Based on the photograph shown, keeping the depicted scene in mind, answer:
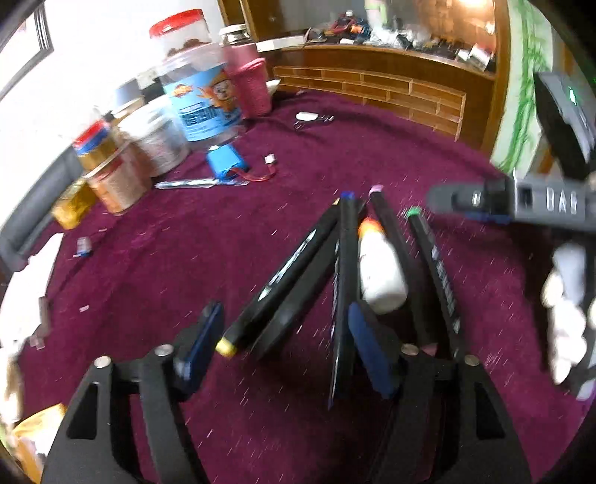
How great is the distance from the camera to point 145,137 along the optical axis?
0.841ft

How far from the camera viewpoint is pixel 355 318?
0.330 ft

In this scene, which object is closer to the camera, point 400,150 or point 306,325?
point 306,325

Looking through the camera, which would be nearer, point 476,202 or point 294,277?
point 476,202

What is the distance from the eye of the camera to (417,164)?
0.220 meters

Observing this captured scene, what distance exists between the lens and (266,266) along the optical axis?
18.3 cm

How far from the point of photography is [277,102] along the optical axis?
0.385m

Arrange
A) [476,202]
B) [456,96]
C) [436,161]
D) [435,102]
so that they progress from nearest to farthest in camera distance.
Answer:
1. [476,202]
2. [436,161]
3. [456,96]
4. [435,102]

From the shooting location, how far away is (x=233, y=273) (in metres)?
0.186

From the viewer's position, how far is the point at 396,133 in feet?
0.855

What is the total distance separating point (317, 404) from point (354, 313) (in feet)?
0.215

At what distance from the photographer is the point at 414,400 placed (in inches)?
1.89

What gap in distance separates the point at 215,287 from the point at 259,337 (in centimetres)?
6.4

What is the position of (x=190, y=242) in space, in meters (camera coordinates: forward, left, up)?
(0.220, 0.098, 0.003)

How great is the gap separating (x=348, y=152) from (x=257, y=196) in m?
0.121

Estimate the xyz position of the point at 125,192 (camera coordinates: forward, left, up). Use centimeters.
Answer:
(25.3, 22.2, 7.2)

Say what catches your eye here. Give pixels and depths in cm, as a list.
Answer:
- purple cloth [186,242]: 22.2 cm

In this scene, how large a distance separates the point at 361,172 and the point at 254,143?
0.166 meters
